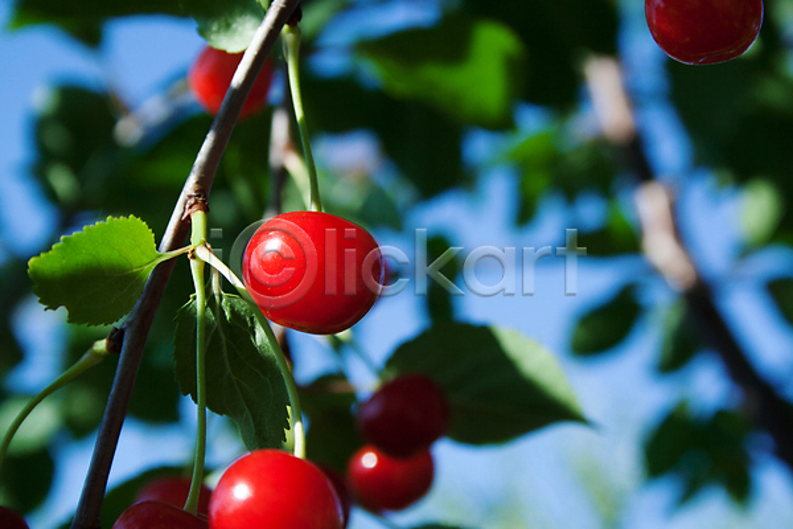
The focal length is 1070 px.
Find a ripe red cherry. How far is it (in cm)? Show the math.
Location: (312, 271)
Opposite edges: (243, 257), (379, 284)
Apparent size = √((379 - 243)² + (284 - 257)²) = 139 px
Actual size ≈ 1.9 cm
Distance from the camera = focal length · actual size / apparent size = 1070 · 1.9 / 139 = 14.6 cm
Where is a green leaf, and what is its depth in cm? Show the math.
Location: (489, 381)
Opposite edges: (399, 347), (584, 421)
Apparent size = √((584 - 399)² + (421 - 347)²) = 199 px
Actual size ≈ 4.5 cm
Distance from the camera = focal length · actual size / apparent size = 1070 · 4.5 / 199 = 24.2 cm
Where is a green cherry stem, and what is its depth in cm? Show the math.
Location: (198, 361)
Opposite edges: (196, 512), (198, 210)
Apparent size = √((198 - 196)² + (512 - 210)²) = 302 px
Actual size ≈ 4.2 cm
Distance from the camera = focal length · actual size / apparent size = 1070 · 4.2 / 302 = 14.9 cm
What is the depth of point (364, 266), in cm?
15.1
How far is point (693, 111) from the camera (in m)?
0.32
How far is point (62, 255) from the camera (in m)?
0.15
